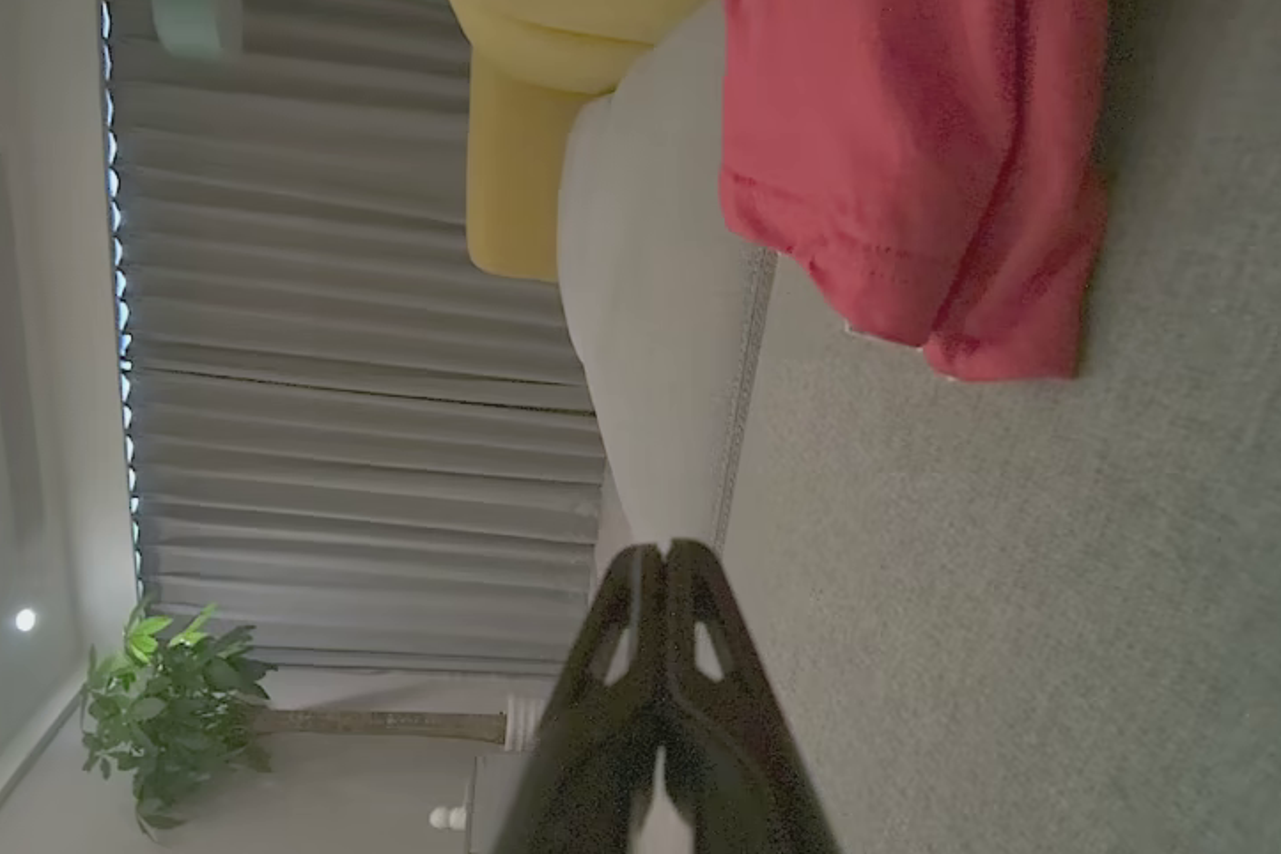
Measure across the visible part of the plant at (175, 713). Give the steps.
Physical size ≈ 74.8 cm
Edge pixels: (170, 827), (180, 627)
Apparent size = √((180 − 170)² + (827 − 627)²) = 200 px
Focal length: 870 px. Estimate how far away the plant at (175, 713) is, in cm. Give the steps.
Distance from the camera = focal length × physical size / apparent size = 870 × 74.8 / 200 = 325.4 cm
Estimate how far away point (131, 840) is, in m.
3.114
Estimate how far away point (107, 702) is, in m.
3.231
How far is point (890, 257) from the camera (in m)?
0.171
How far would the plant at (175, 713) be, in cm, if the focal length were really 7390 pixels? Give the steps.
Distance from the camera = focal length × physical size / apparent size = 7390 × 74.8 / 200 = 2763.9 cm
